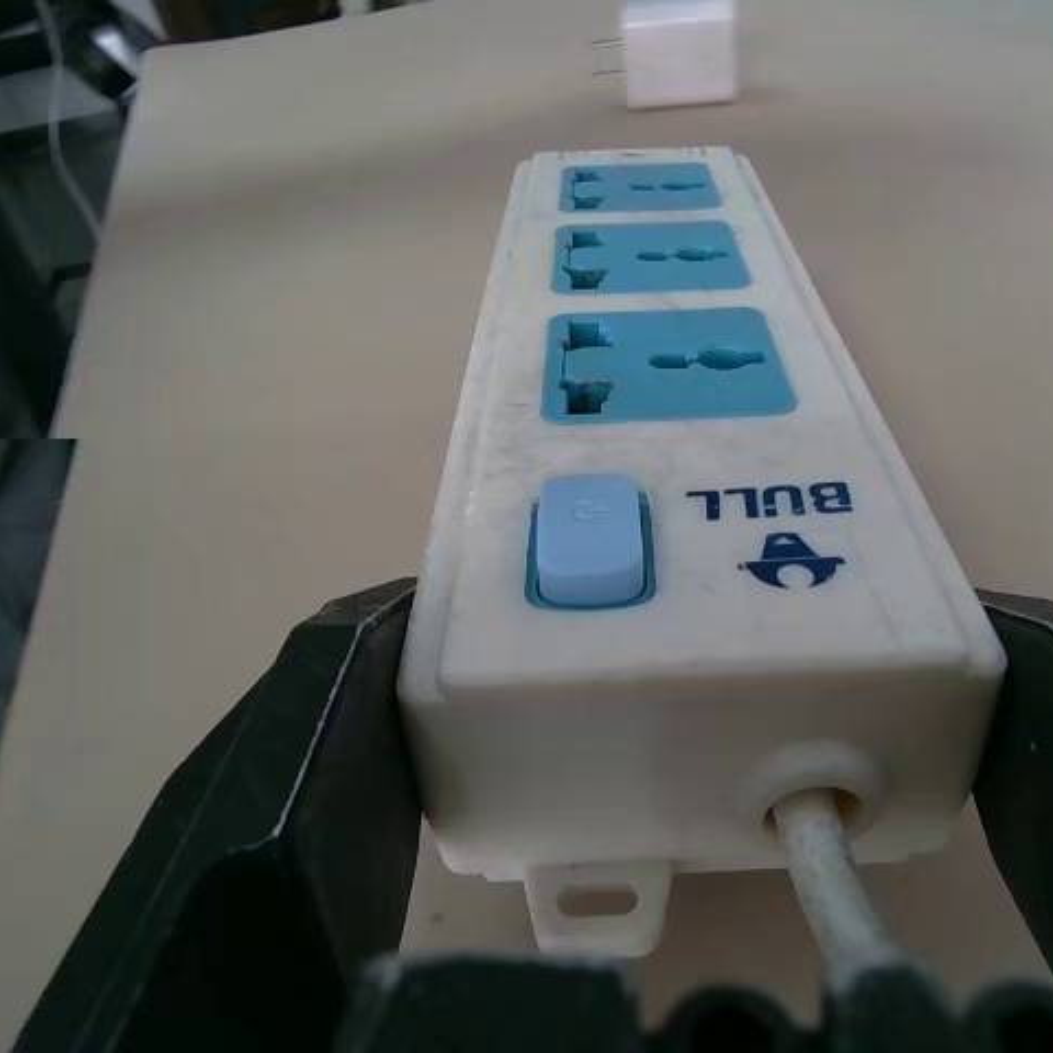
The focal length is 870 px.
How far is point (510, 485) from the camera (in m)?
0.098
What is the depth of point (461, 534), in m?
0.092
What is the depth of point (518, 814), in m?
0.084
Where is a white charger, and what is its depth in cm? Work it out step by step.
Pixel: (676, 51)
Edge pixels: (621, 54), (736, 54)
Size in pixels = 736 - 621 = 115 px
True size ~ 4.5 cm
Depth = focal length * true size / size in pixels = 870 * 4.5 / 115 = 34.0 cm
